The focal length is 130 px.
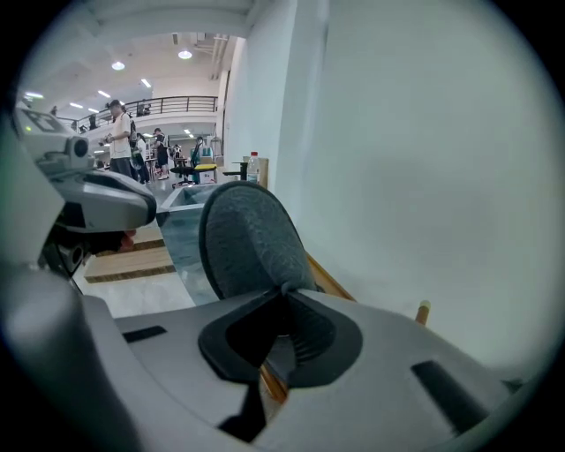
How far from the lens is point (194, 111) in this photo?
4.57m

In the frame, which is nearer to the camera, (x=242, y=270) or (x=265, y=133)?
(x=242, y=270)

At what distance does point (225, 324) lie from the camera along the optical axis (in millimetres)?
53

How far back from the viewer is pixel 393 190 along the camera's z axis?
1.163ft

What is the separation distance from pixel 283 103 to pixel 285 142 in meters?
0.18

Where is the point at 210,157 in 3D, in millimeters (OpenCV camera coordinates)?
(-1859, -1603, 2932)

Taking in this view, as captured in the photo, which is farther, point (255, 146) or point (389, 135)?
point (255, 146)

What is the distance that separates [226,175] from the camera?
0.73 meters

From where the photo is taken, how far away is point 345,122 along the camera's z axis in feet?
1.44

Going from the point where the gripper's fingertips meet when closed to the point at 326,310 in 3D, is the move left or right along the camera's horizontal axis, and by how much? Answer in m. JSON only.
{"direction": "right", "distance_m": 0.032}

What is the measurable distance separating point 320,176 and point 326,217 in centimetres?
20.4

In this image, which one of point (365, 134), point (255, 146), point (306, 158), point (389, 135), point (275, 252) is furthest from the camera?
point (255, 146)

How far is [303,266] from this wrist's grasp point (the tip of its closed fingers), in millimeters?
29

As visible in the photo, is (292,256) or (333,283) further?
(333,283)

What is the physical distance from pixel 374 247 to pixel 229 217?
0.51 meters

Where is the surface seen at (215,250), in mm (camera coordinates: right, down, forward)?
(-69, 30, 124)

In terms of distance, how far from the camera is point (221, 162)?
9.427 ft

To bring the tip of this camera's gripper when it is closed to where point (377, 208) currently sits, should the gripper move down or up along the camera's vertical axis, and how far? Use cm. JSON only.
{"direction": "up", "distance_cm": 9.5}

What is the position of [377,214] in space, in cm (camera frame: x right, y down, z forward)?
(33.3, -2.0, 41.6)

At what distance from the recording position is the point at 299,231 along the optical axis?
82.5 centimetres

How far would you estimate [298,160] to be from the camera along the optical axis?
2.103ft

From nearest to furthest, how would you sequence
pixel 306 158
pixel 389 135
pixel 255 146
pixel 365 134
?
pixel 389 135
pixel 365 134
pixel 306 158
pixel 255 146

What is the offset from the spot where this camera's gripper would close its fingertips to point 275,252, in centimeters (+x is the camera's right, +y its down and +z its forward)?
(0.0, -2.5, 0.7)

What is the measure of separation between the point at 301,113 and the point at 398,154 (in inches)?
18.43

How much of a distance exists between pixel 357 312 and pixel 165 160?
17.647 ft

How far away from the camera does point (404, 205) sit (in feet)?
1.08

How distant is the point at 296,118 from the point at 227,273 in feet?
2.25
